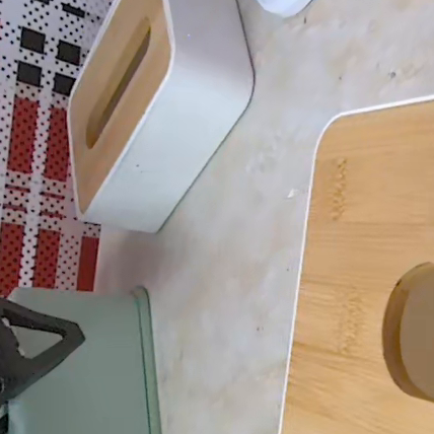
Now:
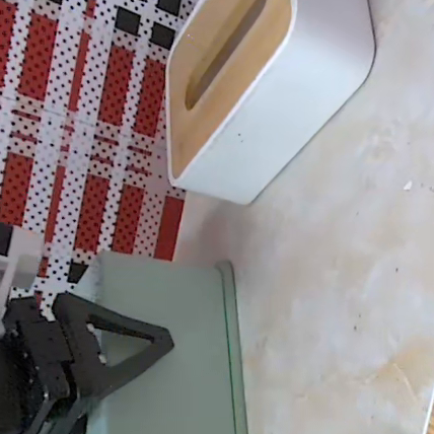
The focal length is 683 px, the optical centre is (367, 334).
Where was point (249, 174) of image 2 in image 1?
[154, 203]
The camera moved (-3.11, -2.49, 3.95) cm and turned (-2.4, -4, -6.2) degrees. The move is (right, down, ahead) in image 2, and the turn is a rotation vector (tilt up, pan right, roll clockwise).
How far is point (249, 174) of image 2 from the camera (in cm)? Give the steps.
Match in image 1: (154, 203)
Lens distortion: small, but non-square pixels can throw off triangulation
Depth by eye ≈ 49.6 cm
